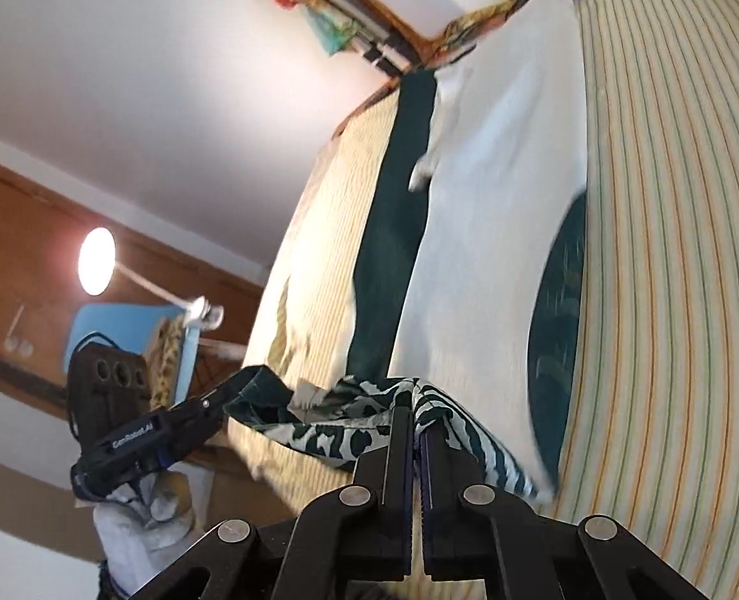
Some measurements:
In the comparison between the spot at <112, 423> and the spot at <235, 97>, the closer to the camera is the spot at <112, 423>.
Judging by eye, the spot at <459, 13> is 440 mm from the camera.
In the comparison between the spot at <470, 189> and the spot at <401, 58>, the closer to the camera is the spot at <470, 189>.
Relative to the camera, the spot at <524, 111> sits at a depth of 257 mm.
Seen from the camera, the spot at <557, 342> lies at a depth of 169 mm.
A string stretched from the spot at <235, 97> to the spot at <112, 423> would measure 747 mm.
